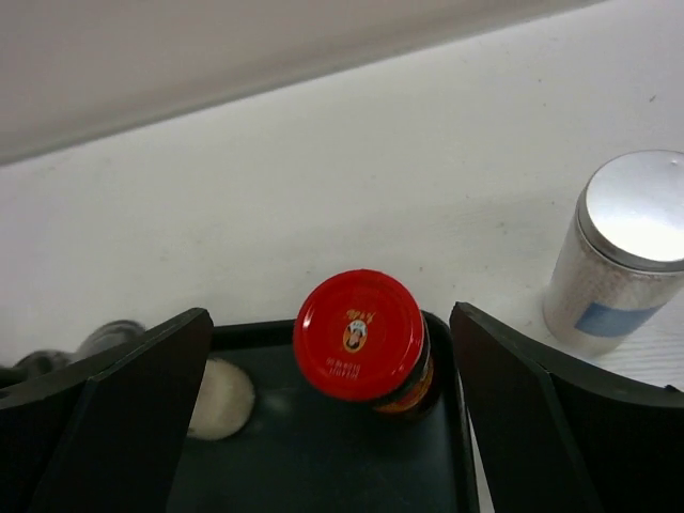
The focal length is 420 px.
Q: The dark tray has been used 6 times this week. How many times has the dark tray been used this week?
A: 6 times
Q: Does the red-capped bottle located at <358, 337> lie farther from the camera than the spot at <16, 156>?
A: Nope.
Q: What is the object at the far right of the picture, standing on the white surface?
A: It is a container with a silver lid.
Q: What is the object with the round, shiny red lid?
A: A jar
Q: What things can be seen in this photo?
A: A red-lidded jar, a dark tray, a pale rounded object, a silver-lidded container, a white surface and black gripper fingers.
